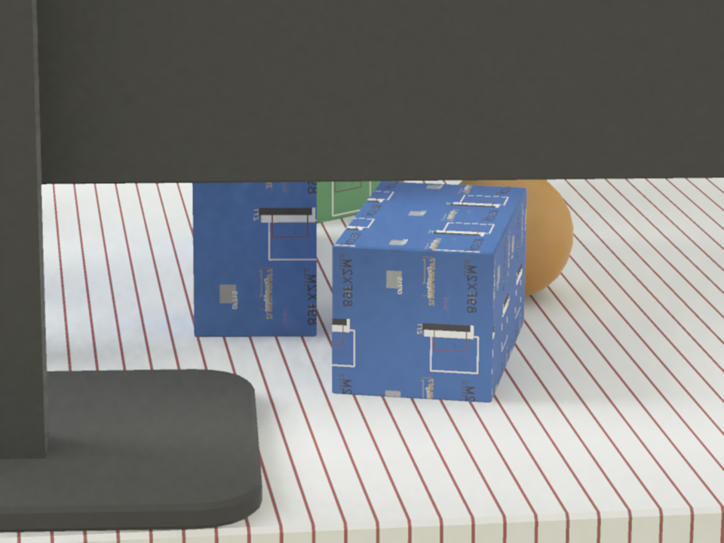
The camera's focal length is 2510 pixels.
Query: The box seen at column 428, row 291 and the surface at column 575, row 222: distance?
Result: 33.2cm
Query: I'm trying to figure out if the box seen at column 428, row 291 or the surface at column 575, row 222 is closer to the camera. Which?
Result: The box seen at column 428, row 291
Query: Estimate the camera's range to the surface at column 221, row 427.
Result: 100.1cm
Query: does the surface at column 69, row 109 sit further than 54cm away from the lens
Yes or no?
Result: Yes
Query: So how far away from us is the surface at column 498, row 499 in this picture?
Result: 95.2cm
